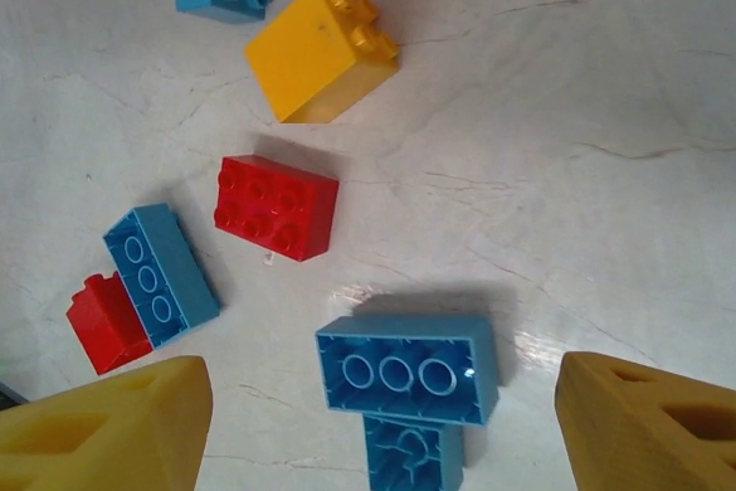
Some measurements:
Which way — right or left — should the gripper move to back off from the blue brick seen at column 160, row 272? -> Right
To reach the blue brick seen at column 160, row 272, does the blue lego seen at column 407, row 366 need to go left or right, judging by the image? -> Left
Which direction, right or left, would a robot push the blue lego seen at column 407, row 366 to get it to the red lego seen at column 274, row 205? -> Left
